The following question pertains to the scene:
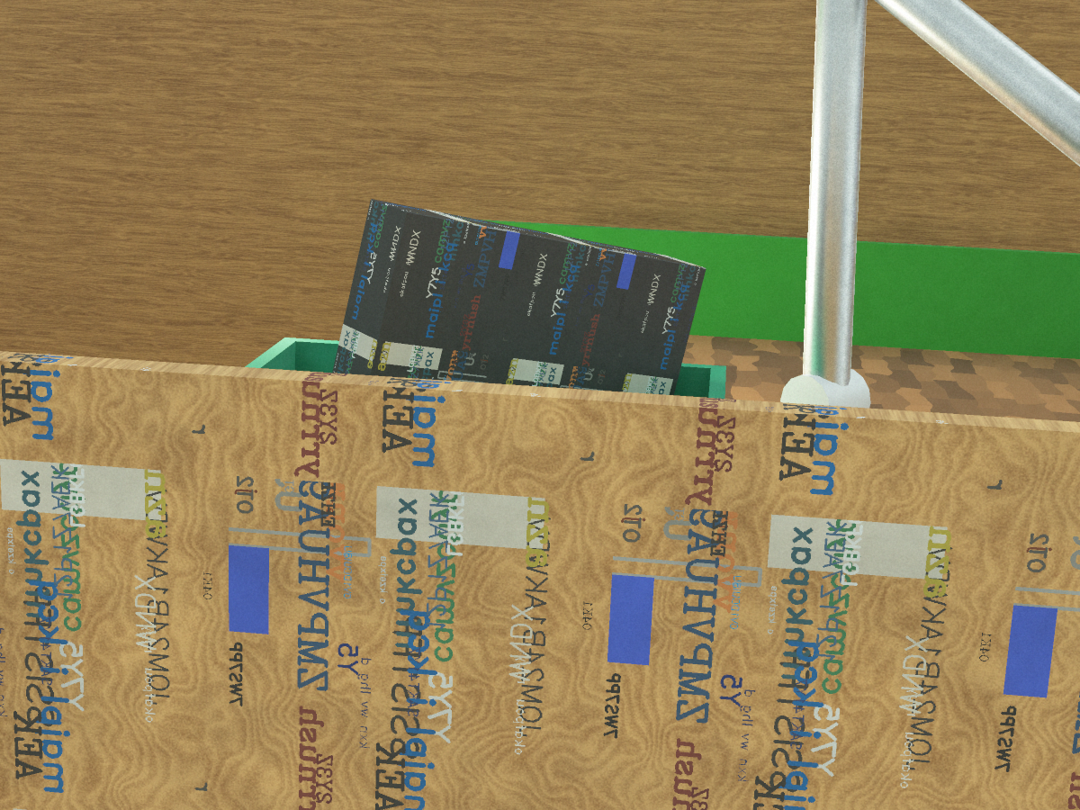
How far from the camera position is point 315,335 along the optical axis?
15.022ft

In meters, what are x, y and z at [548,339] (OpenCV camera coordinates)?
(0.007, -0.052, 1.333)

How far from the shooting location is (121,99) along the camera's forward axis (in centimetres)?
451.1

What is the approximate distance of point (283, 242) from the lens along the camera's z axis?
453.2 cm

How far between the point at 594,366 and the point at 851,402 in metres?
0.290

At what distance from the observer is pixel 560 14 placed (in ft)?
14.032

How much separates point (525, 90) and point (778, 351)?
1.892 meters

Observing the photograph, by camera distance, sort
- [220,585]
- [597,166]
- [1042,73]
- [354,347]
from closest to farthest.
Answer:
1. [220,585]
2. [354,347]
3. [1042,73]
4. [597,166]

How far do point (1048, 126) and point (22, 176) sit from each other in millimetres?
3762

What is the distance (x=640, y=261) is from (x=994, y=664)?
670mm

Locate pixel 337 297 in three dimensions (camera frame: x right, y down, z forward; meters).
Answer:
(-0.553, -0.293, 4.544)

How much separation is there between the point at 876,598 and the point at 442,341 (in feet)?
1.919

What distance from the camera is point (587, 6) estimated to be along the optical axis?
4262 mm

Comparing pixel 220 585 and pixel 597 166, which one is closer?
pixel 220 585

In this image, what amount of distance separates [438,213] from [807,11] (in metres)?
3.110

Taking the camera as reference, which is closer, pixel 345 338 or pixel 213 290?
pixel 345 338

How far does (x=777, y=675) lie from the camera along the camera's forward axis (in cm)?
76.5

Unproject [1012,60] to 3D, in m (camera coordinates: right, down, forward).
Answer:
(0.387, -0.282, 1.365)

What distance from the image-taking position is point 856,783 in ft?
2.535

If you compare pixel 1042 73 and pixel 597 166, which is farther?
pixel 597 166

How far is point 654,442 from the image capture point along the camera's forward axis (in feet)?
2.445

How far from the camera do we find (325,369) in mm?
1507

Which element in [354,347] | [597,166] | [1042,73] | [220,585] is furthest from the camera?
[597,166]
